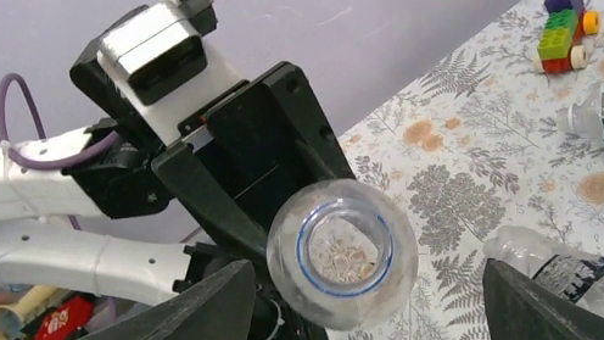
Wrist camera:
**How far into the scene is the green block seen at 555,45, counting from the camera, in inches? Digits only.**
22.5

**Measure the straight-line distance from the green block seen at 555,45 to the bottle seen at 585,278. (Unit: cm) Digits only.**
32.1

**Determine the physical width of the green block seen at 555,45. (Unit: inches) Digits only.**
1.5

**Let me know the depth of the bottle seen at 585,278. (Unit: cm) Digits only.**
38.0

